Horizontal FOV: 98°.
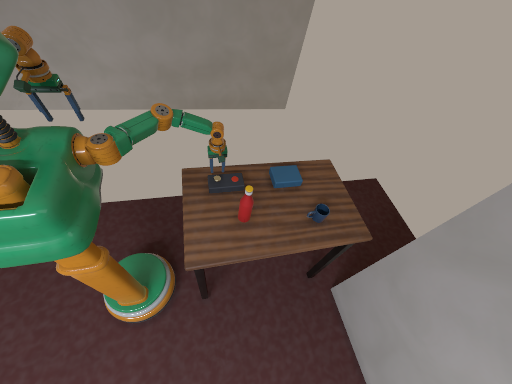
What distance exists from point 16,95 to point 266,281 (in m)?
3.039

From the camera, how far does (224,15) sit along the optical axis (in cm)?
205.9

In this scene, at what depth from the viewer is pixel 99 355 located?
128.7 cm

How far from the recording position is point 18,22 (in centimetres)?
181.0

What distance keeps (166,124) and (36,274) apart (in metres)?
1.572

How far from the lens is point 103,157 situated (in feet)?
2.033

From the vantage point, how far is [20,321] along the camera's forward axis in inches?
52.27

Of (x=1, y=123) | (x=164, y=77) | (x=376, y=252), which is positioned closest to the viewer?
(x=1, y=123)

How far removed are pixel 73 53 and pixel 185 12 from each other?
1110mm

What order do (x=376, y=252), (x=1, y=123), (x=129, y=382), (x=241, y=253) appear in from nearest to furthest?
(x=1, y=123) → (x=241, y=253) → (x=129, y=382) → (x=376, y=252)

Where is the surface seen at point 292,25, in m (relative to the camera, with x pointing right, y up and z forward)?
(0.369, 1.685, 2.243)

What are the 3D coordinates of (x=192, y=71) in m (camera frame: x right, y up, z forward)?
(-0.687, 1.304, 2.398)

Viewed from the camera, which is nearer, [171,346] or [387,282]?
[387,282]

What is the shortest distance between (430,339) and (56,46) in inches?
131.85

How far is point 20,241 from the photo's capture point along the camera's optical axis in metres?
0.504

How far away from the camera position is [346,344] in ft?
4.896

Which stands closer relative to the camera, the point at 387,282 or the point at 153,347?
the point at 387,282

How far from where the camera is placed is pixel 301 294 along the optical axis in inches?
64.64

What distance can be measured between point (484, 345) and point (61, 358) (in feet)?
6.536

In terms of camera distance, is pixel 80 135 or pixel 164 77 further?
pixel 164 77

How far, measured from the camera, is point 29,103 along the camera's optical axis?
2.317m

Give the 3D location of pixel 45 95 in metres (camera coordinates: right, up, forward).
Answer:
(-2.173, 0.996, 2.287)

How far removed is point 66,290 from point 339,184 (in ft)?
6.119
